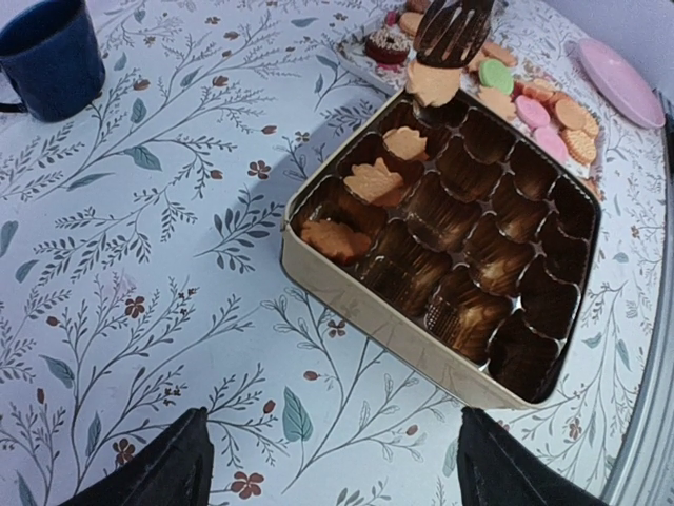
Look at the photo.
Do you think pixel (110, 350) or pixel (174, 473) is closer to the camera?

pixel (174, 473)

What's the depth to pixel (157, 448) in inches?

~3 in

What's the camera's distance to pixel (216, 77) in inches?

~11 in

Pixel (157, 448) and pixel (216, 77): distance in inches?

~12 in

Can you estimate how far pixel (132, 103) is from pixel (458, 221) in inches?

~11 in

Along the viewing direction, how far away is pixel (475, 209) in inches?

~8 in

Is pixel (132, 103) or is pixel (458, 221) the farther one from the camera?

pixel (132, 103)

